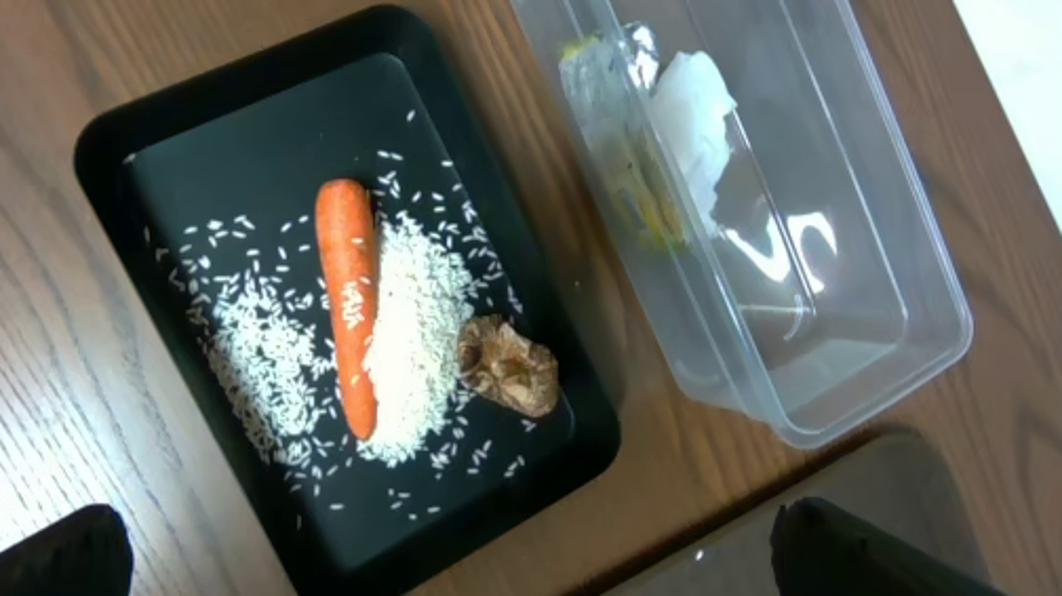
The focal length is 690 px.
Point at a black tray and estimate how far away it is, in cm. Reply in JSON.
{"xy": [222, 148], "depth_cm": 36.3}
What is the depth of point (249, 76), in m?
0.353
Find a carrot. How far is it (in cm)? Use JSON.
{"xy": [344, 220], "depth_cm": 35.3}
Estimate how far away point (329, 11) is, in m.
0.381
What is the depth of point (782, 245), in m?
0.443
